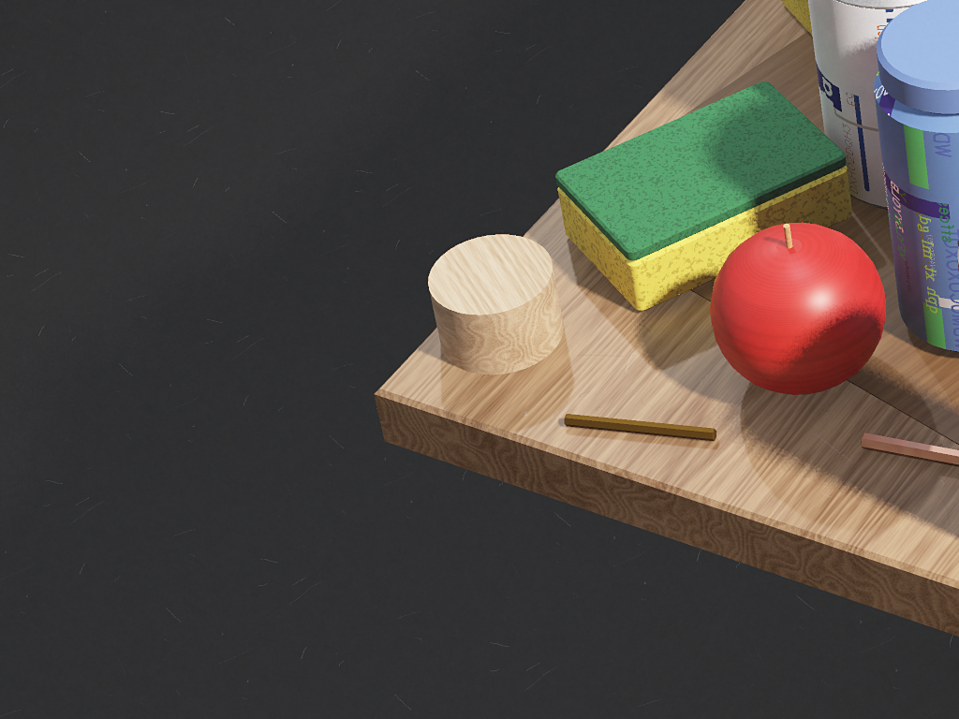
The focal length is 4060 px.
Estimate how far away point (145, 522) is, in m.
2.571
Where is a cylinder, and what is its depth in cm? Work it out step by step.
Position in the image: (495, 304)
Edges: (482, 237), (509, 372)
Size in the image = √((509 - 482)² + (372 - 237)²) = 138 px
Actual size ≈ 5.8 cm
Distance = focal length × actual size / size in the image = 4060 × 5.8 / 138 = 170.6 cm
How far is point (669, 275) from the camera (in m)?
1.631
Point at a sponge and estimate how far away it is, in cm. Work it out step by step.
Position in the image: (700, 192)
Edges: (581, 249), (829, 139)
Size in the image = √((829 - 581)² + (249 - 139)²) = 271 px
Actual size ≈ 11.1 cm
Distance = focal length × actual size / size in the image = 4060 × 11.1 / 271 = 166.3 cm
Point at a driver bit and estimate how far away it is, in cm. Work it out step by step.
Position in the image: (641, 427)
Edges: (565, 419), (716, 434)
Size in the image = √((716 - 565)² + (434 - 419)²) = 152 px
Actual size ≈ 6.1 cm
Distance = focal length × actual size / size in the image = 4060 × 6.1 / 152 = 162.9 cm
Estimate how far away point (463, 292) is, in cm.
161.5
